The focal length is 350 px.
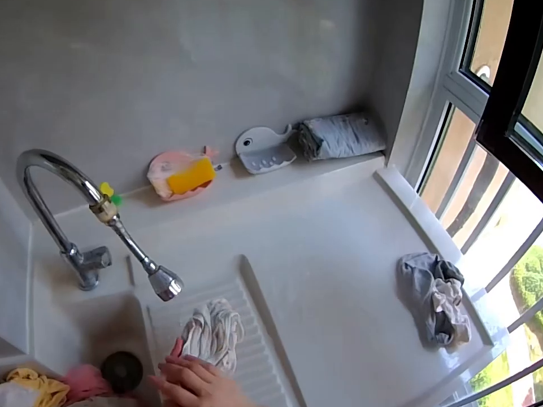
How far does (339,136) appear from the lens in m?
0.828

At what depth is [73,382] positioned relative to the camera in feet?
1.921

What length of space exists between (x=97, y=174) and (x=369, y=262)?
2.006 ft

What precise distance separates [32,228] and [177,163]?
38.6cm

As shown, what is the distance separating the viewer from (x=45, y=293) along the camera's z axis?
0.612 meters

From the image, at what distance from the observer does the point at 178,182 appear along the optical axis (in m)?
0.748

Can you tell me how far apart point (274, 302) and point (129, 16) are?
0.695 meters

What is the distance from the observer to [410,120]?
79.3cm

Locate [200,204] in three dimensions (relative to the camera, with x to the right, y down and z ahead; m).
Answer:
(-0.154, 0.002, 0.747)

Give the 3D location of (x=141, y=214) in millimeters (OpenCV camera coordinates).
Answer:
(-281, 23, 722)

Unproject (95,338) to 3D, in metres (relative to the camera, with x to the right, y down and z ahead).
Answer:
(-0.433, 0.351, 0.757)

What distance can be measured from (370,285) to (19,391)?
728 mm

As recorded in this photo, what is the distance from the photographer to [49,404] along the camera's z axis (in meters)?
0.506

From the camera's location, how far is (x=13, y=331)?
462 mm

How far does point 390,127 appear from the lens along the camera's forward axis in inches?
32.19

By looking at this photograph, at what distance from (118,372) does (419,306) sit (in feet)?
2.335

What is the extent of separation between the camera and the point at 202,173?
2.500ft
